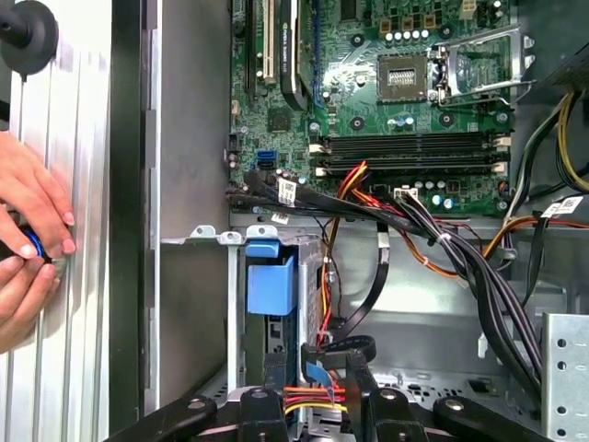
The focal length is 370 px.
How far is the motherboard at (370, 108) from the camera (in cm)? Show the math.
Actual size ~ 24.1 cm
Endpoints: (231, 108), (511, 108)
Apparent size = 511 - 231 = 280 px
Distance from the camera = focal length * actual size / apparent size = 370 * 24.1 / 280 = 31.8 cm
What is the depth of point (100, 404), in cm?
39.9
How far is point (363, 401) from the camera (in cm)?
11.1
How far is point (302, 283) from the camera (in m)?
0.202
